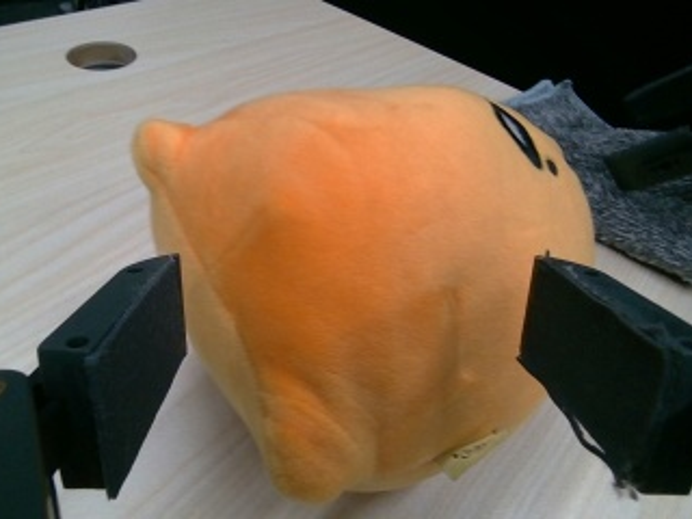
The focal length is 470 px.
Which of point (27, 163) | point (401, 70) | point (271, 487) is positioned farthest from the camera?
point (401, 70)

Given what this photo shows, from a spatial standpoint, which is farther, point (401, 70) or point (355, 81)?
point (401, 70)

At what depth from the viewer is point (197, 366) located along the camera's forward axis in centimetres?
18.1

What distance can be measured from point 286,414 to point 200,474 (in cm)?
7.9

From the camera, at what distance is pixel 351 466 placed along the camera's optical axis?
10.4 cm

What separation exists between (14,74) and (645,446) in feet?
1.27

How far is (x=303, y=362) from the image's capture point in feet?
0.32

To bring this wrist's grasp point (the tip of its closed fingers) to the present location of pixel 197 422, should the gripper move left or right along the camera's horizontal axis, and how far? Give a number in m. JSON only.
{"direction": "left", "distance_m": 0.055}

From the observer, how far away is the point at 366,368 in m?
0.10

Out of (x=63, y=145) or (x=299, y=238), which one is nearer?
(x=299, y=238)

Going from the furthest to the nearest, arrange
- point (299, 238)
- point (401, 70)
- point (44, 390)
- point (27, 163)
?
point (401, 70), point (27, 163), point (299, 238), point (44, 390)

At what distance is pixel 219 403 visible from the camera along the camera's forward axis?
0.567ft

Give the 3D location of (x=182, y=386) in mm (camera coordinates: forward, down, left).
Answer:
(175, 48, 62)

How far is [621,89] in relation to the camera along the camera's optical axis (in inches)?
19.97

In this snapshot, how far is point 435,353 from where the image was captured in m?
0.11

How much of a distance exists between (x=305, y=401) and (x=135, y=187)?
0.639 feet

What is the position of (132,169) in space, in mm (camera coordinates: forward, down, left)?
(255, -50, 120)

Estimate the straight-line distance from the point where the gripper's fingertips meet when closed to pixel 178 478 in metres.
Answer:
0.10

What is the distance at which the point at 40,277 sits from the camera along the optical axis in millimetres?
195

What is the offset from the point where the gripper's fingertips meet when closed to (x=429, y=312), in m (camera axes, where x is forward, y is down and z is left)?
(-0.010, 0.004, -0.016)

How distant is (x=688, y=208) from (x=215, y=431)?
0.975 feet

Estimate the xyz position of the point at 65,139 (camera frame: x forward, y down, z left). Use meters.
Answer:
(0.264, -0.071, 0.165)

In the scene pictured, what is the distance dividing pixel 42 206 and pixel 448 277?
0.704ft

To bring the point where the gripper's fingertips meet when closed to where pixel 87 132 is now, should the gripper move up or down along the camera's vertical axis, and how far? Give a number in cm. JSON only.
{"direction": "up", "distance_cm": 8.4}

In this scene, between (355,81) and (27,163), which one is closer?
(27,163)

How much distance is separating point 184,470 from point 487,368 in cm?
11.1

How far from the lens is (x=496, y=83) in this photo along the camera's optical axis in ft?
1.39
